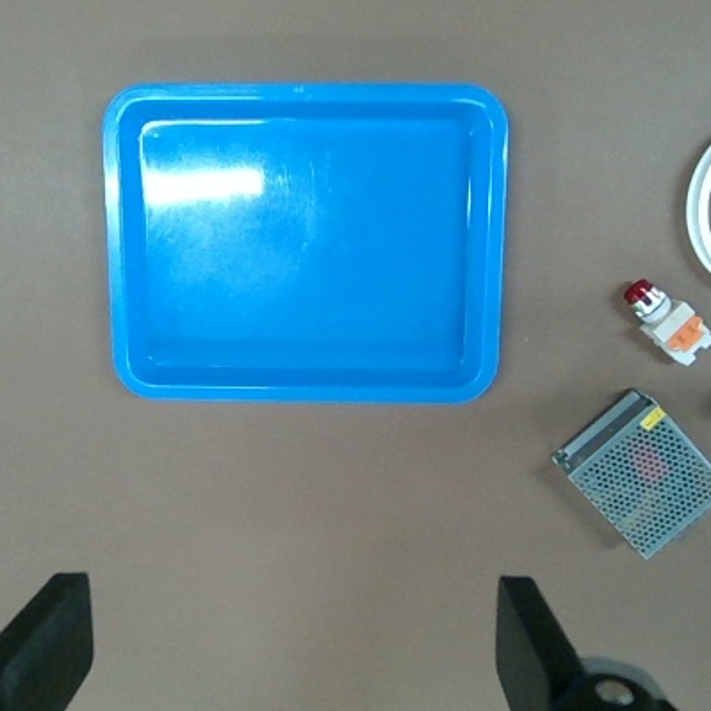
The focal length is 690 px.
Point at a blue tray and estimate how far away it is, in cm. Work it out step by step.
Position in the image: (305, 230)
Edge pixels: (107, 243), (501, 243)
Span in pixels = 501 - 107 = 394 px
Actual span ≈ 33.4 cm
Distance from the camera = focal length * actual span / span in pixels = 690 * 33.4 / 394 = 58.5 cm
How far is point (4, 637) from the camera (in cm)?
12.0
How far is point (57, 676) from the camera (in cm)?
13.4
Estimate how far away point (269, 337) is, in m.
0.623
